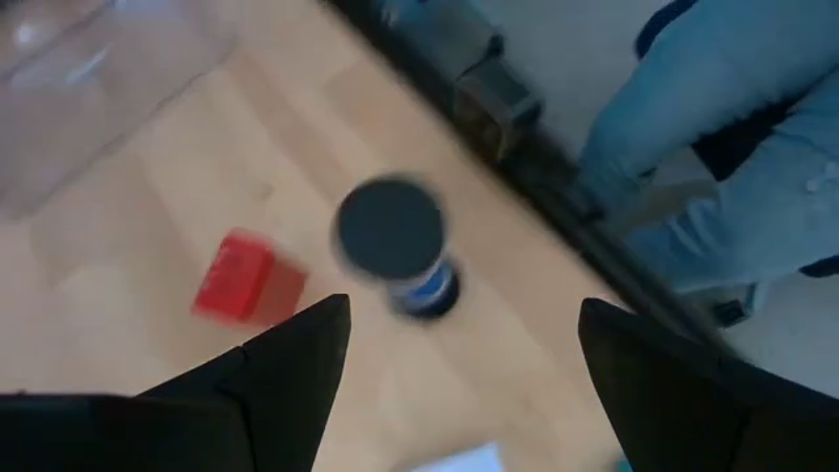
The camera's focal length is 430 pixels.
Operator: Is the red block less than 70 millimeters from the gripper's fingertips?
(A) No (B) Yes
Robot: A
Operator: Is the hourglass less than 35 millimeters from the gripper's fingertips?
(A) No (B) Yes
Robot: A
